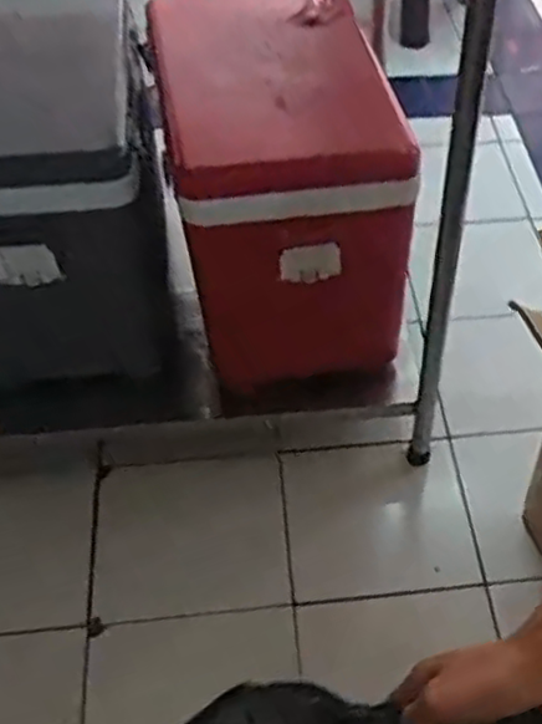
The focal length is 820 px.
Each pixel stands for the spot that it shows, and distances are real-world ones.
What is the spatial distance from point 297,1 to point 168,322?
561 mm

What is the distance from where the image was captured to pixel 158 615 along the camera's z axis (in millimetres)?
1214

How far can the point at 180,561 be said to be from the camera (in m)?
1.274

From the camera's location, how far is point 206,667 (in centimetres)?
120.2

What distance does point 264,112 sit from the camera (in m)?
1.487

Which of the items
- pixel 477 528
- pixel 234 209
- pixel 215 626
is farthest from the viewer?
pixel 477 528

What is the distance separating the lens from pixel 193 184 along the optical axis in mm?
1075

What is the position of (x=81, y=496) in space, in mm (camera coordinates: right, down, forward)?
(-308, 224, 1371)

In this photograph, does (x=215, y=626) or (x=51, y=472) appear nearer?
(x=215, y=626)

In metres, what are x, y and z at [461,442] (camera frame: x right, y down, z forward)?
(0.325, 0.134, 1.373)

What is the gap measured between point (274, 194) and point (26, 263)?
356 millimetres

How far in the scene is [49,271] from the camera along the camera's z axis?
1239 millimetres

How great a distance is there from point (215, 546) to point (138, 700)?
0.851 feet

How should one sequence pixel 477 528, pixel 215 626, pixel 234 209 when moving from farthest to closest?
pixel 477 528 > pixel 215 626 > pixel 234 209

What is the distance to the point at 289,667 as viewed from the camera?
120.5cm

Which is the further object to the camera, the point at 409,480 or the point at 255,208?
the point at 409,480

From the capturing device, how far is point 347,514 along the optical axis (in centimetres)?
131.9

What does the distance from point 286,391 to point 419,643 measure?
1.506ft

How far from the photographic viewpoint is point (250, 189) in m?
1.084

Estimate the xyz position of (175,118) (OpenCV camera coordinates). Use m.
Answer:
(-0.146, -0.382, 1.454)

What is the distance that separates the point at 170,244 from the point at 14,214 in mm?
231

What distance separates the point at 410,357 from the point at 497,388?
18.9cm

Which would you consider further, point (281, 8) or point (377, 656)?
point (281, 8)
